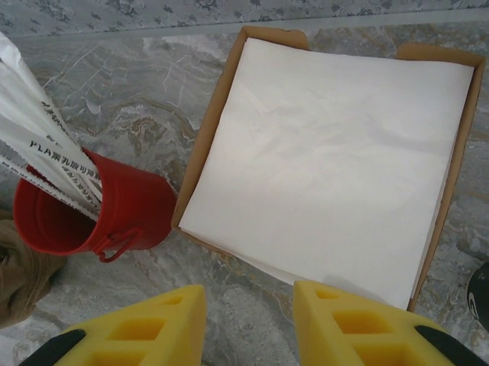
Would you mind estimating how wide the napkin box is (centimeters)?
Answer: 21.6 cm.
